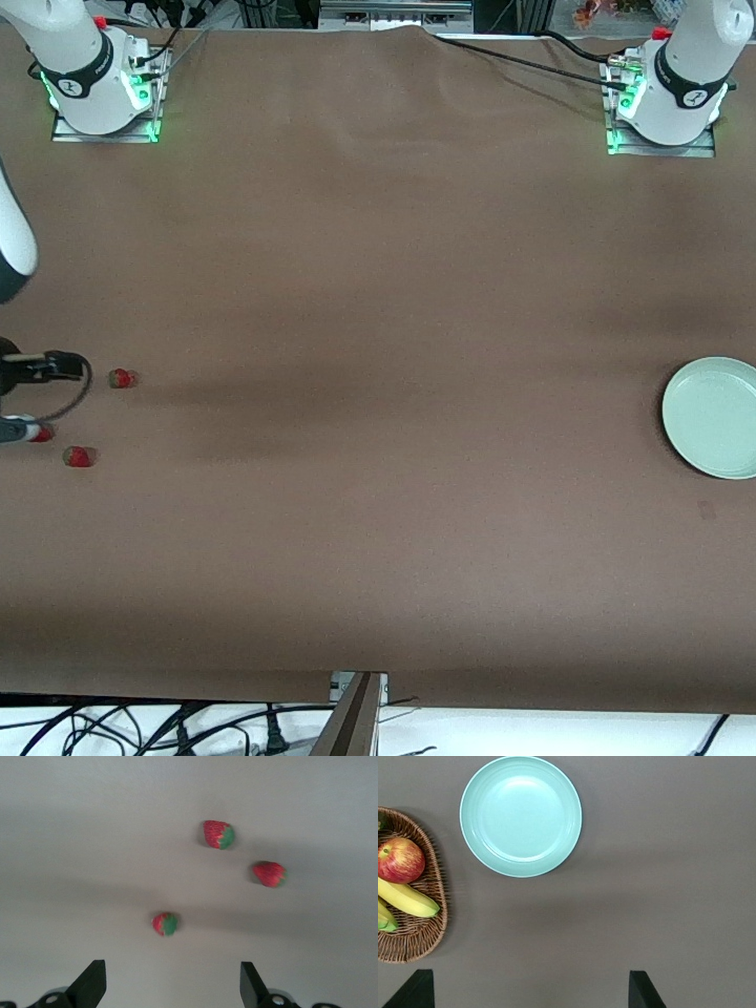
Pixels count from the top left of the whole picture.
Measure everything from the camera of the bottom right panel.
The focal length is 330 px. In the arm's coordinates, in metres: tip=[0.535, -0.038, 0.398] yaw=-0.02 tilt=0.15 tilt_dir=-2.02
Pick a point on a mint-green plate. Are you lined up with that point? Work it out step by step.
Mint-green plate: pixel (521, 814)
Going straight down, the gripper lands at: (561, 837)
Error right in the picture ≈ -0.067 m
Error up in the picture ≈ 0.038 m
Picture right, in the arm's axes = (cos(yaw), sin(yaw)) = (cos(-0.02), sin(-0.02)) = (1.000, -0.020)
Picture up, in the arm's axes = (-sin(yaw), cos(yaw)) = (0.020, 1.000)
Move = error right * picture right + error up * picture up = -0.067 * (1.000, -0.020) + 0.038 * (0.020, 1.000) = (-0.066, 0.039) m
New position = tip + move = (0.535, -0.038) + (-0.066, 0.039) = (0.469, 0.001) m
Distance to move = sqrt((-0.066)^2 + 0.039^2) = 0.077 m
Lined up (within 0.02 m)? 0.077 >= 0.02, so no
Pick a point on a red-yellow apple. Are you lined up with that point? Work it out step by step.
Red-yellow apple: pixel (398, 861)
Going straight down, the gripper lands at: (561, 837)
Error right in the picture ≈ -0.252 m
Error up in the picture ≈ -0.023 m
Picture right, in the arm's axes = (cos(yaw), sin(yaw)) = (cos(-0.02), sin(-0.02)) = (1.000, -0.020)
Picture up, in the arm's axes = (-sin(yaw), cos(yaw)) = (0.020, 1.000)
Move = error right * picture right + error up * picture up = -0.252 * (1.000, -0.020) + (-0.023) * (0.020, 1.000) = (-0.252, -0.018) m
New position = tip + move = (0.535, -0.038) + (-0.252, -0.018) = (0.283, -0.056) m
Distance to move = sqrt((-0.252)^2 + (-0.018)^2) = 0.253 m
Lined up (within 0.02 m)? 0.253 >= 0.02, so no
